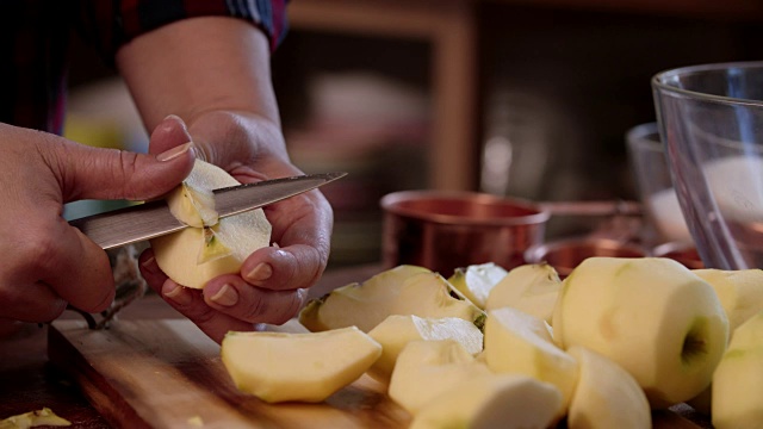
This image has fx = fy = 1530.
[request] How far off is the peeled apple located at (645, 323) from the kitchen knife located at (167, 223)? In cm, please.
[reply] My estimate is 18.9cm.
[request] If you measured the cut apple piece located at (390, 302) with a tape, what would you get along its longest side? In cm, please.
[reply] close to 7.3cm
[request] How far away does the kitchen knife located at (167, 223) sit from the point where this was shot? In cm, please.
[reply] 59.8cm from the camera.
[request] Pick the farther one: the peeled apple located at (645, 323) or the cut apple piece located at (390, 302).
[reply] That's the cut apple piece.
